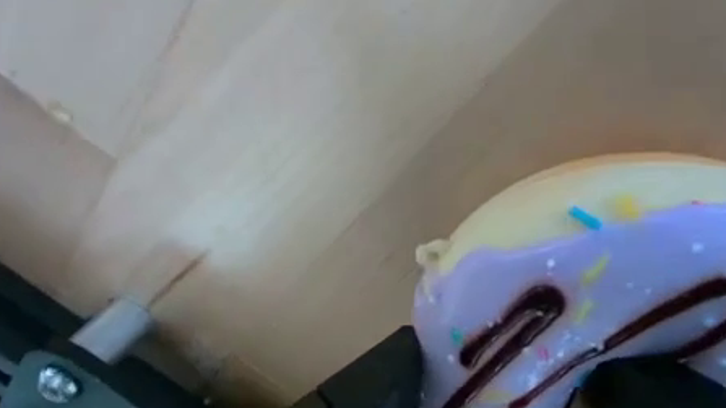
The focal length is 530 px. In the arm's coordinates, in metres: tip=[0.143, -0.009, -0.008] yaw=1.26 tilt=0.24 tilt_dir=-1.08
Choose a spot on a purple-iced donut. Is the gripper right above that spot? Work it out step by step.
Purple-iced donut: at (679, 283)
Spot straight below the gripper: (490, 346)
Offset right in the image ≈ 0.027 m
Offset up in the image ≈ 0.030 m
Image right, in the arm's axes = (cos(yaw), sin(yaw)) = (cos(1.26), sin(1.26)) = (0.306, 0.952)
Image up, in the arm's axes = (-sin(yaw), cos(yaw)) = (-0.952, 0.306)
Move = offset right × image right + offset up × image up = 0.027 × (0.306, 0.952) + 0.030 × (-0.952, 0.306) = (-0.020, 0.035) m
Target = tip + move = (0.143, -0.009) + (-0.020, 0.035) = (0.123, 0.026) m
Distance to move = √((-0.020)² + 0.035²) = 0.040 m
Lined up (within 0.02 m)? 0.040 ≥ 0.02, so no
